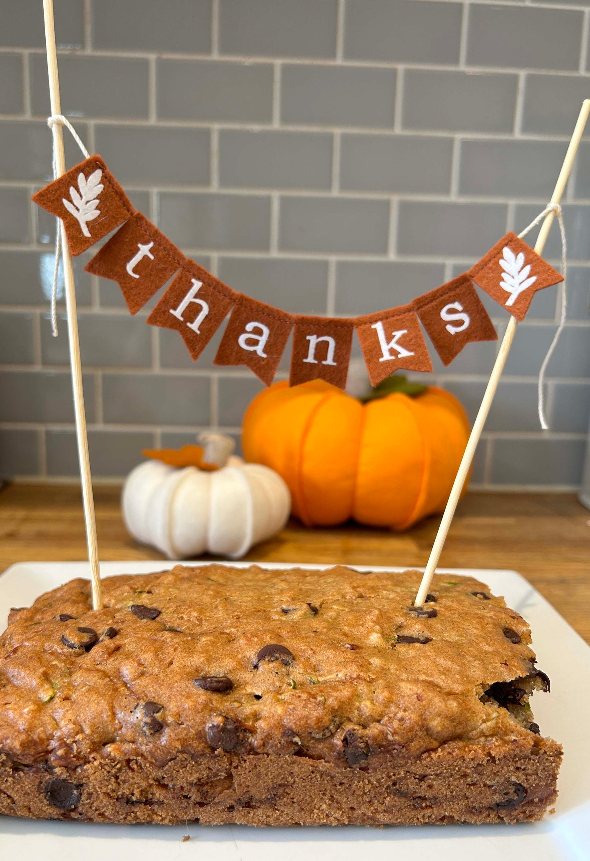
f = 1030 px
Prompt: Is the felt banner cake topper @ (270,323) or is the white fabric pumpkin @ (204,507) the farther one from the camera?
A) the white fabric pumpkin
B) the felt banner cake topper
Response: A

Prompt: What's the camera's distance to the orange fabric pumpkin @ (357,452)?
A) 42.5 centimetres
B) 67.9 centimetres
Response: B

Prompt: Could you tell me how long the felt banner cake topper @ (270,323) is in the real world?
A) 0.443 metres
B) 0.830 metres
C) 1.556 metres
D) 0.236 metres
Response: D

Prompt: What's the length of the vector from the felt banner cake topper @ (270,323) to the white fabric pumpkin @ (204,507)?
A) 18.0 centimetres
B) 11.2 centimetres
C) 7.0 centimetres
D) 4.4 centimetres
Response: A

